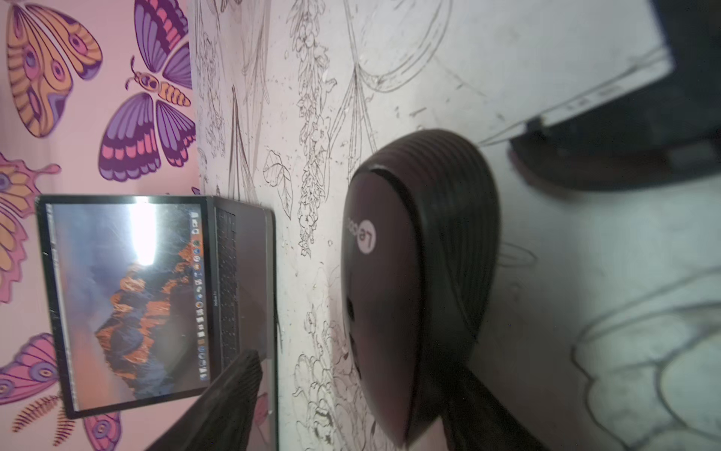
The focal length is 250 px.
What's the depth of the spot at 56,385 in this frame? A rough figure will do. Use a full sentence.
From the look of it, the spot at 56,385 is 42 cm from the camera.
Can you tell me whether the spot at 512,144 or the spot at 119,82 is closer to the camera? Use a full sentence.
Checking the spot at 512,144 against the spot at 119,82, the one with less depth is the spot at 512,144.
What's the camera's distance to the spot at 362,44? A rough figure will do. Use a full sentence.
The spot at 362,44 is at a depth of 12 cm.
The spot at 506,222 is how far from the camera? A rough figure will do. Use a full sentence.
Along the camera's viewing axis, the spot at 506,222 is 8 cm out.
Depth estimate for the spot at 139,320, please. A rough figure will do. Use a full sentence.
From the viewpoint of this photo, the spot at 139,320 is 37 cm away.
Let me know the depth of the spot at 77,351. A rough figure will do. Use a full sentence.
The z-distance from the camera to the spot at 77,351 is 35 cm.
Based on this photo, what's the distance between the spot at 56,385 and the spot at 77,351? A rough figure will do. Use a full sentence.
Going straight from the spot at 56,385 to the spot at 77,351 covers 16 cm.
Could you work out the distance between the spot at 506,222 and the spot at 139,320? A rough figure will do. Use a full sentence.
The spot at 506,222 and the spot at 139,320 are 47 cm apart.
